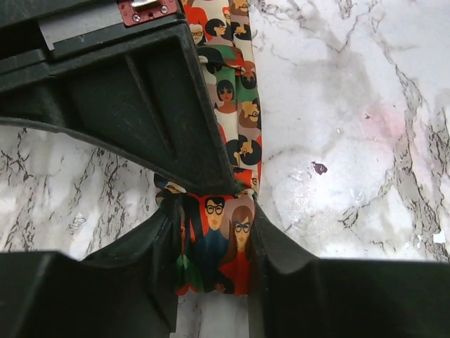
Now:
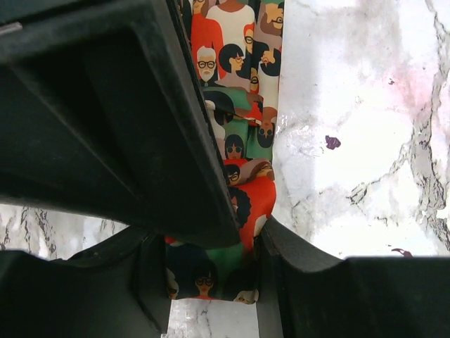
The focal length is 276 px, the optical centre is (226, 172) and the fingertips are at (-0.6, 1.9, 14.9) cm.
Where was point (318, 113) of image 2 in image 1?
[303, 143]
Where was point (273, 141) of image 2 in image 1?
[262, 166]
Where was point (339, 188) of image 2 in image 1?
[330, 211]
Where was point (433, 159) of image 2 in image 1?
[418, 184]
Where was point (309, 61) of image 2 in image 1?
[292, 100]
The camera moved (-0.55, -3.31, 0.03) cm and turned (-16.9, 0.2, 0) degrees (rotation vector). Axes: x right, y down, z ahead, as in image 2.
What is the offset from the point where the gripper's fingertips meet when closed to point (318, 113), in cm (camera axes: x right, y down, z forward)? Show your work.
Same point in image 1: (303, 143)
Lens distortion: small
Corrected for the turn = (303, 143) rotated by (16.9, -0.2, 0) degrees = (308, 56)
Parallax in y = 56 − 113 = -57 px
Pixels from centre = 56 − 172 = -116 px
Depth = (focal length × move down − pixels from centre × move ahead) ÷ parallax = (276 × (-3.31) − (-116) × 0.03) ÷ (-57) = (-913.56 − (-3.48)) ÷ (-57) = -910.08 ÷ (-57) = 16.0 cm
Right of the camera = (x − centre x) × depth ÷ focal length = (318 − 226) × 16.0 ÷ 276 = 5.3 cm
Down from the camera = (y − centre y) × depth ÷ focal length = (113 − 172) × 16.0 ÷ 276 = -3.4 cm
From the fingertips = (right, down, depth) − fingertips = (5.3, -3.4, 16.0) − (-0.6, 1.9, 14.9) = (5.9, -5.3, 1.1) cm
Between the fingers? no
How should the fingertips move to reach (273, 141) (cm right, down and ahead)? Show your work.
Same point in image 1: (262, 166)
Lens distortion: small
Corrected for the turn = (262, 166) rotated by (16.9, -0.2, 0) degrees = (263, 82)
Parallax in y = 82 − 141 = -59 px
Pixels from centre = 82 − 172 = -90 px
Depth = (focal length × move down − pixels from centre × move ahead) ÷ parallax = (276 × (-3.31) − (-90) × 0.03) ÷ (-59) = (-913.56 − (-2.7)) ÷ (-59) = -910.86 ÷ (-59) = 15.4 cm
Right of the camera = (x − centre x) × depth ÷ focal length = (273 − 226) × 15.4 ÷ 276 = 2.6 cm
Down from the camera = (y − centre y) × depth ÷ focal length = (141 − 172) × 15.4 ÷ 276 = -1.7 cm
From the fingertips = (right, down, depth) − fingertips = (2.6, -1.7, 15.4) − (-0.6, 1.9, 14.9) = (3.2, -3.6, 0.5) cm
Between the fingers? no
